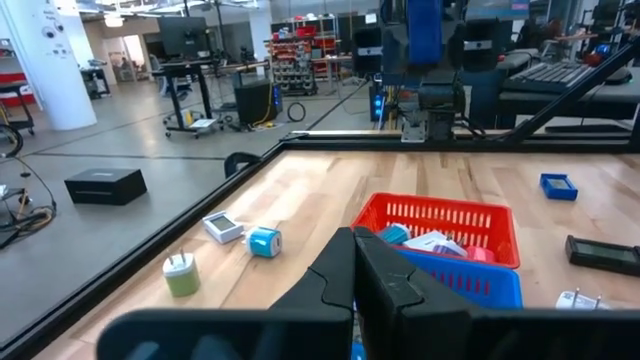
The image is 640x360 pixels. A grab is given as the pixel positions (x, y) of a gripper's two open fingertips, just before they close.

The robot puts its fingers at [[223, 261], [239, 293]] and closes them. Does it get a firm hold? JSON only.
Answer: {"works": false, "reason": "misses"}

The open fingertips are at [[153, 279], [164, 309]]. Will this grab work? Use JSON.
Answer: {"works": false, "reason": "slips"}

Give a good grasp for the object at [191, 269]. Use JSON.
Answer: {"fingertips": [[158, 291], [208, 272]]}

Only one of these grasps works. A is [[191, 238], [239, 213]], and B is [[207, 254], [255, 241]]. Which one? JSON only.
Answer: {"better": "A", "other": "misses"}

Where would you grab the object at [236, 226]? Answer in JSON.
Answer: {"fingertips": [[199, 238], [242, 221]]}

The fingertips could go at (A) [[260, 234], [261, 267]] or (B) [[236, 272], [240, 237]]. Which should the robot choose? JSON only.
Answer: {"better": "A", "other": "slips"}

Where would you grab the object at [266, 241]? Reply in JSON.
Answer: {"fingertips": [[241, 242], [291, 249]]}

